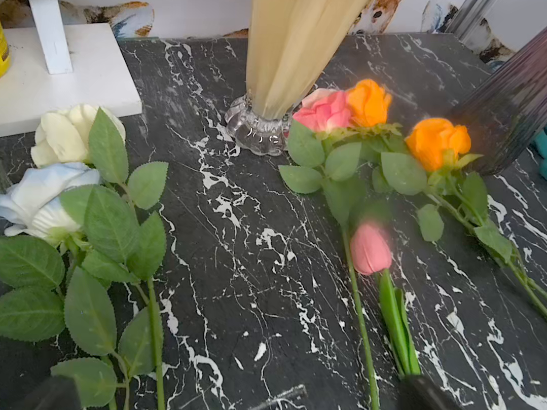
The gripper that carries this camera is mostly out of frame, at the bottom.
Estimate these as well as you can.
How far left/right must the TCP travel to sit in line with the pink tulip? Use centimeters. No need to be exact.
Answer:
Right by 12 centimetres
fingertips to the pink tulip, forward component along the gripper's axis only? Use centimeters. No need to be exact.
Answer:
Roughly 20 centimetres
